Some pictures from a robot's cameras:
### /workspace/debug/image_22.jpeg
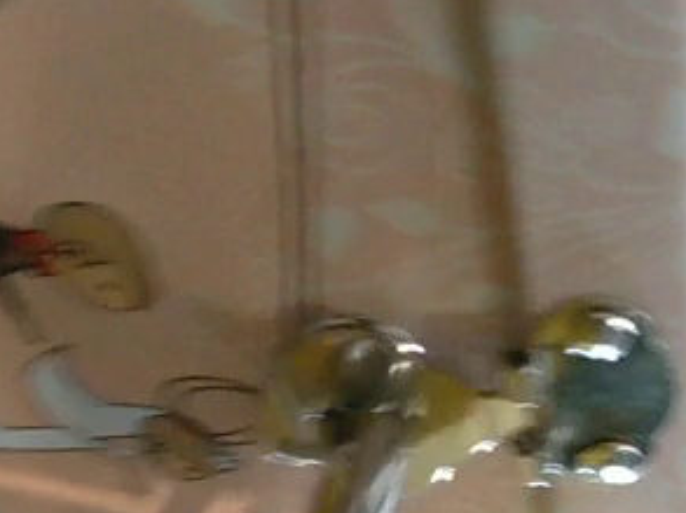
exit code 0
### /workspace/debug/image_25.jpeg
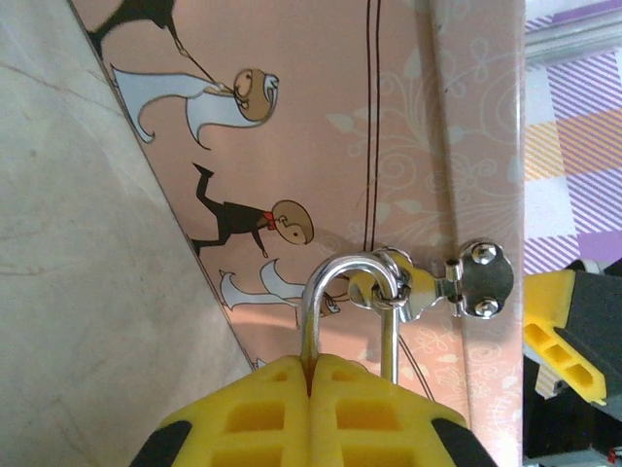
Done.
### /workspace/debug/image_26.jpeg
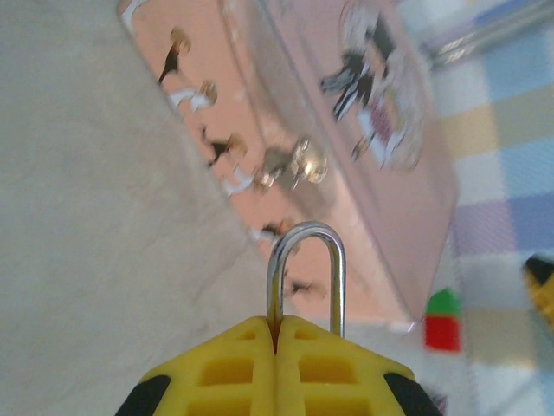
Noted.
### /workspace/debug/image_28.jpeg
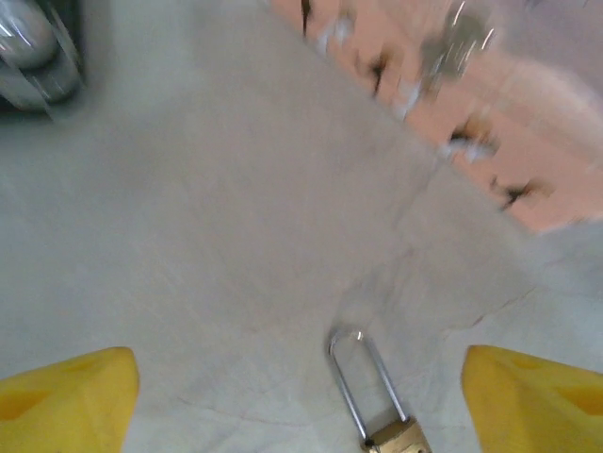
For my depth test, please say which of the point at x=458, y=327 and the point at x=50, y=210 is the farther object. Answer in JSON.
{"answer": "point at x=458, y=327"}
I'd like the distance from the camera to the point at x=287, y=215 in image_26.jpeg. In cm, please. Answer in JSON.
{"answer_cm": 19.6}
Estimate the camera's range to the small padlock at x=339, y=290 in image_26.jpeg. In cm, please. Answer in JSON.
{"answer_cm": 10.8}
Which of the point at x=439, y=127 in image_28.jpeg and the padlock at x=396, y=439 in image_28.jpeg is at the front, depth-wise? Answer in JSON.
{"answer": "padlock at x=396, y=439 in image_28.jpeg"}
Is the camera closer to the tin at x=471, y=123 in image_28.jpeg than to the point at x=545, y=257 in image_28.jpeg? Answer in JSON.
{"answer": true}
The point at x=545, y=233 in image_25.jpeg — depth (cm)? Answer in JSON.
{"answer_cm": 55.5}
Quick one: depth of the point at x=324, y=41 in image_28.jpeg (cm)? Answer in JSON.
{"answer_cm": 21.6}
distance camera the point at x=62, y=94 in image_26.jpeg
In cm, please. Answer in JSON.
{"answer_cm": 15.8}
